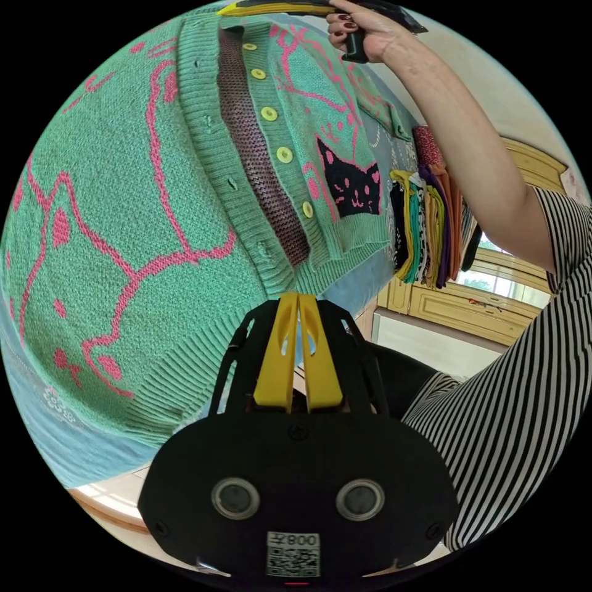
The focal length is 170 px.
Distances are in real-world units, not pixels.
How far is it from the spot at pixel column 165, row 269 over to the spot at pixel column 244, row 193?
approximately 10.7 cm
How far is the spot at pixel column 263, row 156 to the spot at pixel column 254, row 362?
approximately 21.0 cm
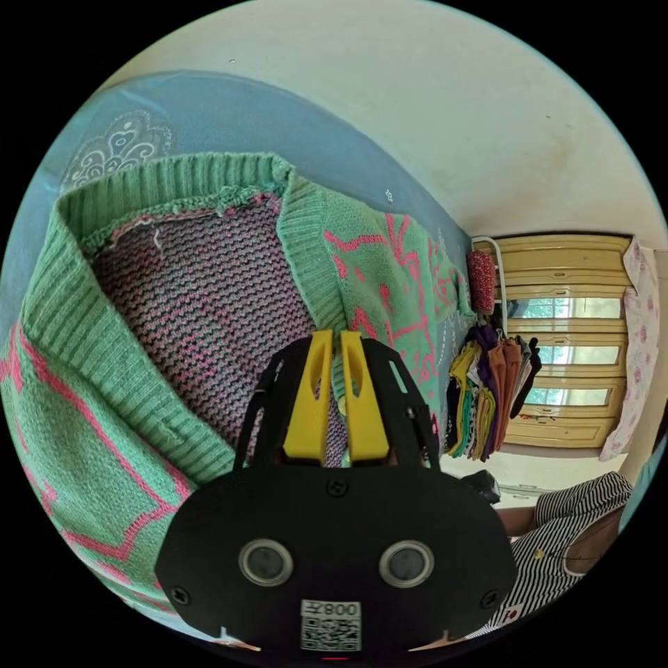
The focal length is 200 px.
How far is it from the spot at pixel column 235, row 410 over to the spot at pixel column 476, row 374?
approximately 64.7 cm
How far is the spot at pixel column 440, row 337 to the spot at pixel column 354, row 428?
approximately 49.6 cm
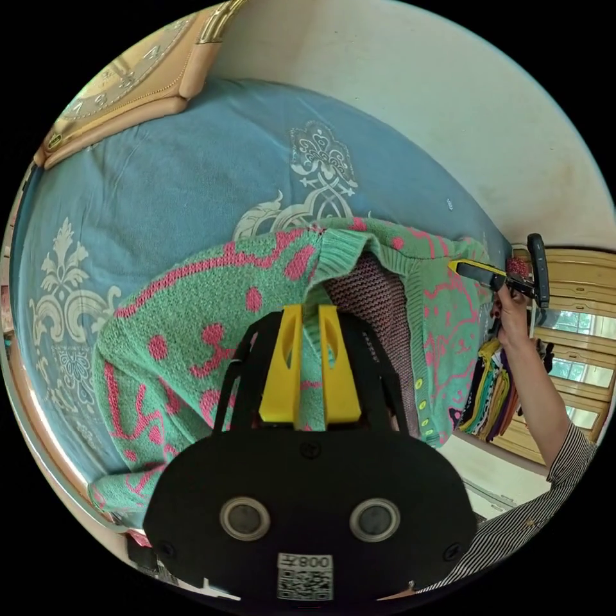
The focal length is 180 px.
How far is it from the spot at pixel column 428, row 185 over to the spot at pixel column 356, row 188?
approximately 22.6 cm
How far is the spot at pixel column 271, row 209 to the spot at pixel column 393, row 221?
approximately 18.1 cm
